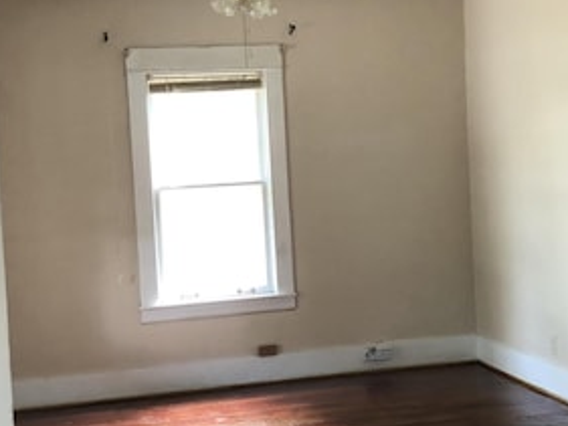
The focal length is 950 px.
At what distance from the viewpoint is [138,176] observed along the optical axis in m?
5.87

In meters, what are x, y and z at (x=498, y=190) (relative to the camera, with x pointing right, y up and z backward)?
(1.38, 0.14, -6.13)

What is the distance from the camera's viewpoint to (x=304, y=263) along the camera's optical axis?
6193 mm

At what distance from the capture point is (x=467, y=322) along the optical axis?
649 centimetres

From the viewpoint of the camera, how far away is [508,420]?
5079mm

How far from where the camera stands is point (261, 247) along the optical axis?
20.2 ft

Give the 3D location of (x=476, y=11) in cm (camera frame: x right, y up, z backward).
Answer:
(125, 132, -622)

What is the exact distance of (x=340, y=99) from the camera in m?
6.20

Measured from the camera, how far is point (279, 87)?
20.0 ft

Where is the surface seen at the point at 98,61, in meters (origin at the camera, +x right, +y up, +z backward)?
(-1.13, 0.92, -5.79)

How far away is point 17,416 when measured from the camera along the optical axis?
5.59m

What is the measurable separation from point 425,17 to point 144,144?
2047 mm

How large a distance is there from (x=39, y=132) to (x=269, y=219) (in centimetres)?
153

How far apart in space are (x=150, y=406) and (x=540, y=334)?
2381 mm

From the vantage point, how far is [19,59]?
18.6 feet

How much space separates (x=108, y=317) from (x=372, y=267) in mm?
1753

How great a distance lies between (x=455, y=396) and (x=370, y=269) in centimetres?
108

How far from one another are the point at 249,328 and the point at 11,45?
7.49 ft
